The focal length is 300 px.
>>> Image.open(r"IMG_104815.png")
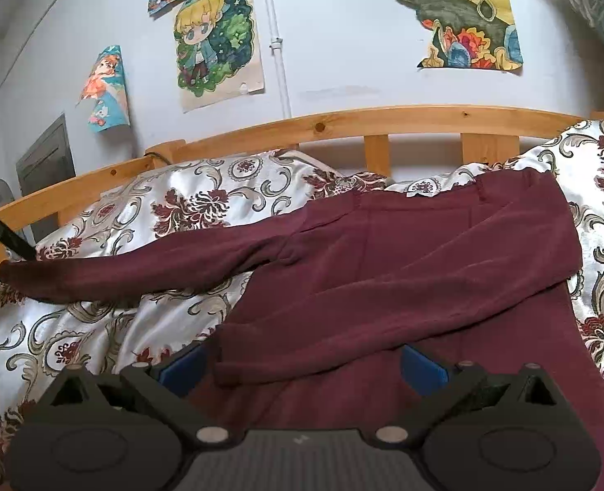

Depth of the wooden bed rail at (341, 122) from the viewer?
56.3 centimetres

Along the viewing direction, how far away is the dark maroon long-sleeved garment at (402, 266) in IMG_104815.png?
31.0 centimetres

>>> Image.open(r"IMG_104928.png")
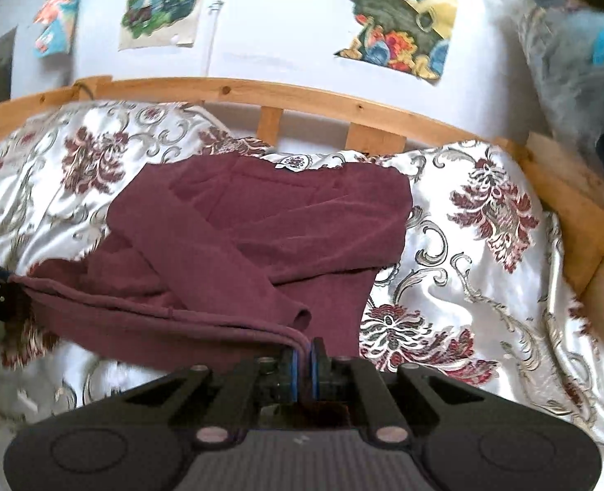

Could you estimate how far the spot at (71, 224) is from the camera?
35.8 centimetres

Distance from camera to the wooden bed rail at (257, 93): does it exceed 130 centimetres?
no

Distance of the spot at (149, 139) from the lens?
53.6 centimetres

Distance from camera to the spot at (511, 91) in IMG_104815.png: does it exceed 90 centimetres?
no

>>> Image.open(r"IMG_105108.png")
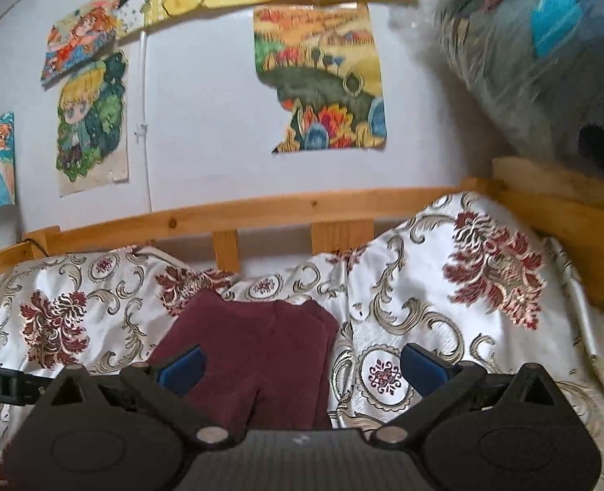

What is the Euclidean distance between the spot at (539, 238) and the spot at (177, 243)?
66.3 centimetres

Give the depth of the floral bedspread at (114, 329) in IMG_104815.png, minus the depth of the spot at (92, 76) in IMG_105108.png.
-28.5 centimetres

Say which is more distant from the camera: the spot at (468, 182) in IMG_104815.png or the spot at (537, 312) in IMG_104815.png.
the spot at (468, 182) in IMG_104815.png

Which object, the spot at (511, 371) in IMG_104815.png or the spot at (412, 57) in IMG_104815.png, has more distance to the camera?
the spot at (412, 57) in IMG_104815.png

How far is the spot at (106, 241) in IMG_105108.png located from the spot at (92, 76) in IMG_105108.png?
45.8 centimetres

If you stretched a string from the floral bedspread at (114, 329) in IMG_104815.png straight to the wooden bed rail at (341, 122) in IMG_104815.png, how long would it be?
51.5 centimetres

